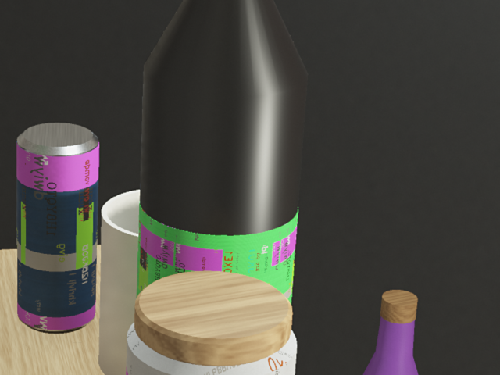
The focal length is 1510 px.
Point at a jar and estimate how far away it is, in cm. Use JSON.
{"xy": [211, 327], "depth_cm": 72.3}
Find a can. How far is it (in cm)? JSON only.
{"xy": [57, 226], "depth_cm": 97.8}
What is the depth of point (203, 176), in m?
0.786
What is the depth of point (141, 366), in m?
0.731
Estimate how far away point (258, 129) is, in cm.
77.9
